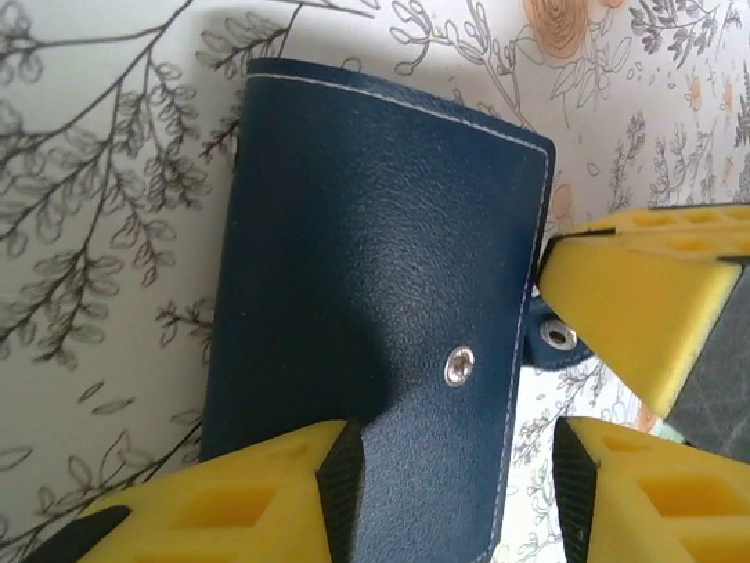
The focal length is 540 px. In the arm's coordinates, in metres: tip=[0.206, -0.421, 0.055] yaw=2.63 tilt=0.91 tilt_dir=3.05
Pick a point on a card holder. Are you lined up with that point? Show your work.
Card holder: at (374, 273)
Where the gripper would land if it went straight down: (394, 416)
Offset right in the image ≈ -0.005 m
Offset up in the image ≈ 0.029 m
Image right, in the arm's axes = (cos(yaw), sin(yaw)) = (cos(2.63), sin(2.63)) = (-0.872, 0.490)
Image up, in the arm's axes = (-sin(yaw), cos(yaw)) = (-0.490, -0.872)
Move = offset right × image right + offset up × image up = -0.005 × (-0.872, 0.490) + 0.029 × (-0.490, -0.872) = (-0.010, -0.028) m
Goal = tip + move = (0.206, -0.421) + (-0.010, -0.028) = (0.196, -0.449) m
Distance to move = √((-0.010)² + (-0.028)²) = 0.030 m
Lined up (within 0.02 m)? 0.030 ≥ 0.02, so no
